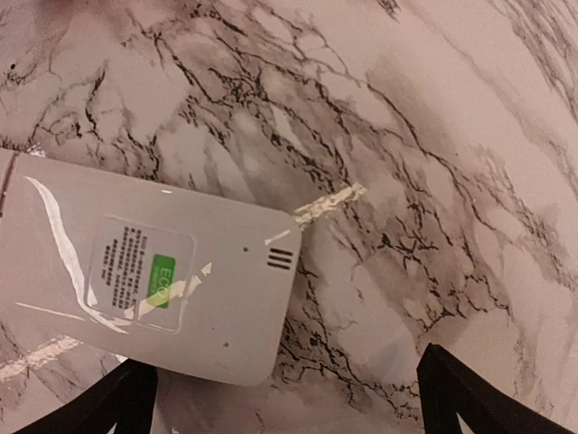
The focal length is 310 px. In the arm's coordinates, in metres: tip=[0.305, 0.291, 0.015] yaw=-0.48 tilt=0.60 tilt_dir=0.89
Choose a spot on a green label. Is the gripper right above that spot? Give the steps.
Green label: pixel (163, 264)
Spot straight below the gripper: (285, 363)
Error right in the image: about -0.037 m
Error up in the image: about 0.036 m
Image right, in the arm's axes = (cos(yaw), sin(yaw)) = (cos(-0.48), sin(-0.48)) = (0.887, -0.462)
Image up, in the arm's axes = (-sin(yaw), cos(yaw)) = (0.462, 0.887)
Move = error right * image right + error up * image up = -0.037 * (0.887, -0.462) + 0.036 * (0.462, 0.887) = (-0.016, 0.049) m
New position = tip + move = (0.305, 0.291) + (-0.016, 0.049) = (0.289, 0.340) m
Length of the move = sqrt((-0.016)^2 + 0.049^2) = 0.052 m
Lined up (within 0.02 m)? 0.052 >= 0.02, so no
